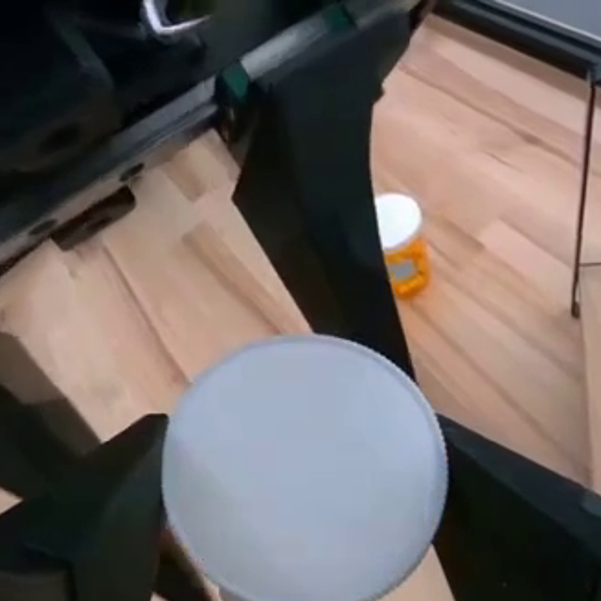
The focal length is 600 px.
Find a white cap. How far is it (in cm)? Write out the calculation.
Position in the image: (307, 465)
Edges: (226, 357), (383, 592)
Apparent size = √((383 − 226)² + (592 − 357)²) = 283 px
Physical size ≈ 4.4 cm
Depth = focal length × physical size ÷ apparent size = 600 × 4.4 ÷ 283 = 9.3 cm
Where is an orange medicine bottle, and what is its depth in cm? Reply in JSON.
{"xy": [397, 210], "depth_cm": 38.5}
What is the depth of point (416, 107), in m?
0.517
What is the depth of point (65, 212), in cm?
11.6
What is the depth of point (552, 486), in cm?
7.5
